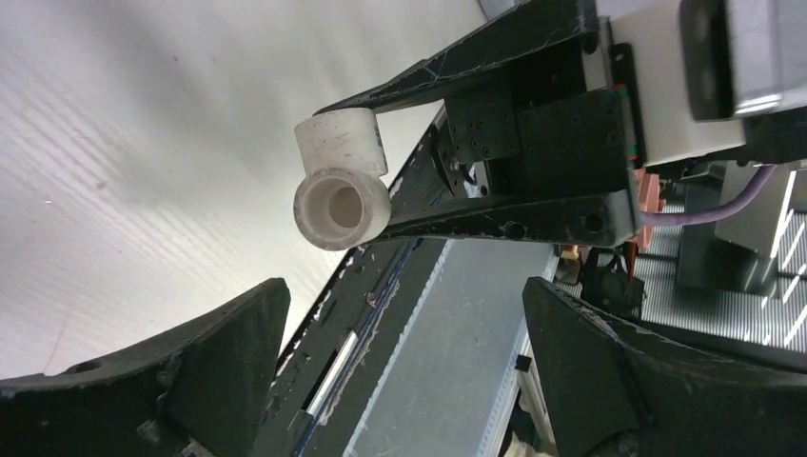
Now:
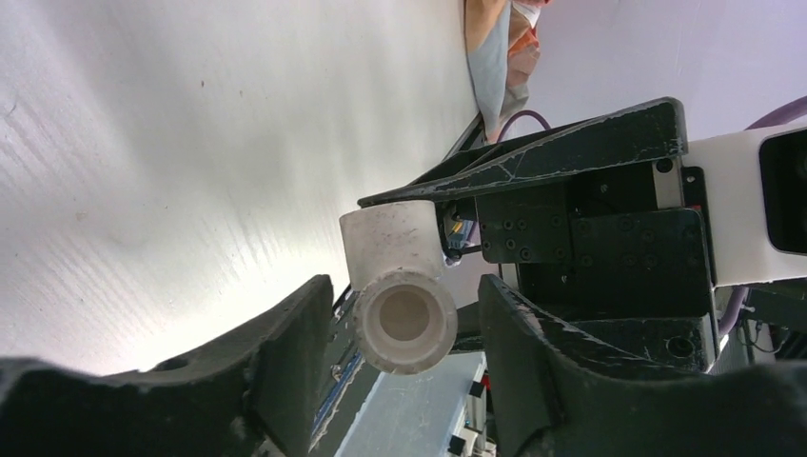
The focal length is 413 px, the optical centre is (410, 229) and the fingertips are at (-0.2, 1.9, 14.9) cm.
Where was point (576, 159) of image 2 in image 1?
[494, 51]
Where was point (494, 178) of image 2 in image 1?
[420, 80]
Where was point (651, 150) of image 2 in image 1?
[558, 32]
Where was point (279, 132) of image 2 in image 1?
[267, 85]
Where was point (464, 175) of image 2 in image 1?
[394, 81]
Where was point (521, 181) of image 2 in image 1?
[447, 80]
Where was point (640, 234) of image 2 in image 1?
[570, 120]
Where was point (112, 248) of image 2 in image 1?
[135, 208]
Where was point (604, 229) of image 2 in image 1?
[542, 119]
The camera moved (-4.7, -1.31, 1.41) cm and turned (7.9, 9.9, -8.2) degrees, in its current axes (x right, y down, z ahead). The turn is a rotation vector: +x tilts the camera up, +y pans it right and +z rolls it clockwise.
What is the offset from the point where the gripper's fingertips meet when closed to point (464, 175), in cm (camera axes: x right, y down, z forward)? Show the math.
In image 1: (394, 81)
Lens distortion: small
With the camera's turn undone = (394, 81) rotated by (-7.9, -9.9, 8.2) degrees = (341, 135)
Shift in x = 341 − 464 = -123 px
Pixels from centre = 341 − 410 = -69 px
Depth = (focal length × move right − pixels from centre × move ahead) ÷ shift = (413 × (-4.7) − (-69) × 1.41) ÷ (-123) = (-1941.1 − (-97.29)) ÷ (-123) = -1843.81 ÷ (-123) = 15.0 cm
Right of the camera = (x − centre x) × depth ÷ focal length = (464 − 410) × 15.0 ÷ 413 = 2.0 cm
Down from the camera = (y − centre y) × depth ÷ focal length = (175 − 229) × 15.0 ÷ 413 = -2.0 cm
Offset = (right, down, depth) − fingertips = (2.0, -2.0, 15.0) − (-0.2, 1.9, 14.9) = (2.2, -3.9, 0.1) cm
Between the fingers? no
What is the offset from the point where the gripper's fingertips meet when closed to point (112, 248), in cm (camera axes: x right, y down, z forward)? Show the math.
In image 1: (135, 208)
Lens distortion: small
With the camera's turn undone = (135, 208) rotated by (-7.9, -9.9, 8.2) degrees = (22, 216)
Shift in x = 22 − 112 = -90 px
Pixels from centre = 22 − 410 = -388 px
Depth = (focal length × move right − pixels from centre × move ahead) ÷ shift = (413 × (-4.7) − (-388) × 1.41) ÷ (-90) = (-1941.1 − (-547.08)) ÷ (-90) = -1394.02 ÷ (-90) = 15.5 cm
Right of the camera = (x − centre x) × depth ÷ focal length = (112 − 410) × 15.5 ÷ 413 = -11.2 cm
Down from the camera = (y − centre y) × depth ÷ focal length = (248 − 229) × 15.5 ÷ 413 = 0.7 cm
Offset = (right, down, depth) − fingertips = (-11.2, 0.7, 15.5) − (-0.2, 1.9, 14.9) = (-11.0, -1.2, 0.6) cm
Between the fingers? no
